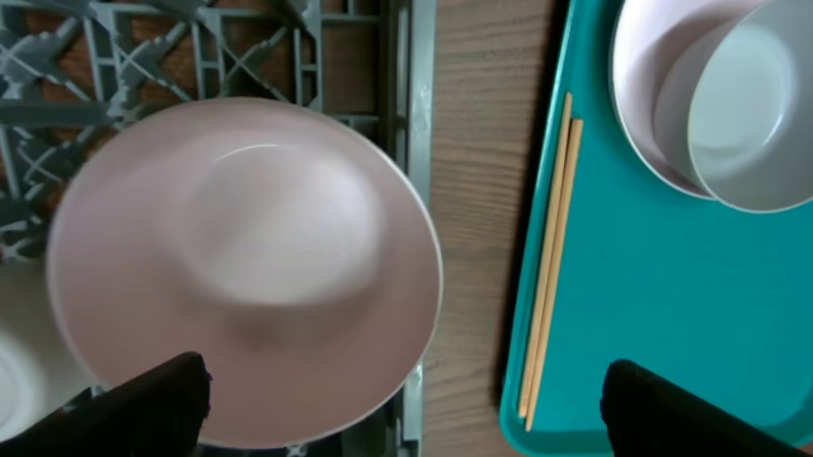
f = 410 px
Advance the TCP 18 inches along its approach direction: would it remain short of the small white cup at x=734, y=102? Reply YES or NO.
NO

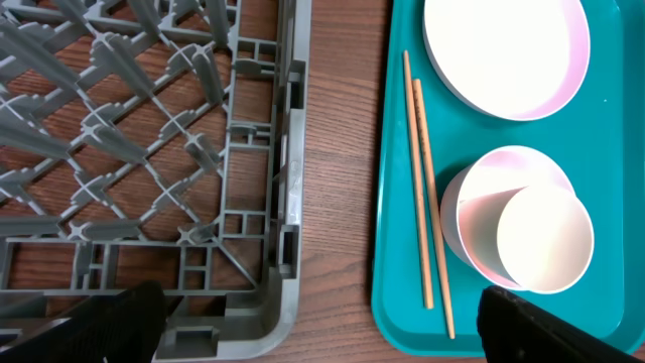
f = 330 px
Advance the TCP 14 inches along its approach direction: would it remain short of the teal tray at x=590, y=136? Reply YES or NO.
NO

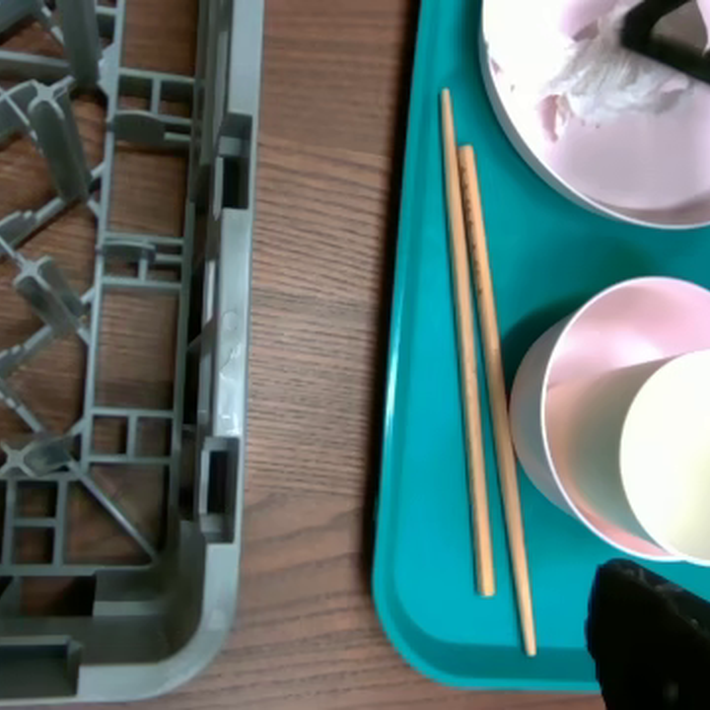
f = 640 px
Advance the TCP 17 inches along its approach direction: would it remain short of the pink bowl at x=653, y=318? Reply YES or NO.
NO

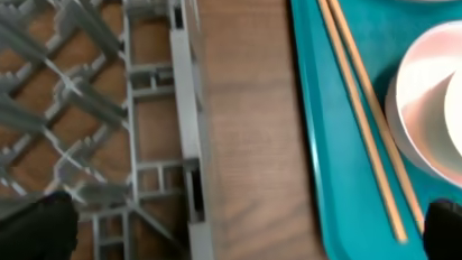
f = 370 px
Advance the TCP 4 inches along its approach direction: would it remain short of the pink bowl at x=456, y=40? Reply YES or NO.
YES

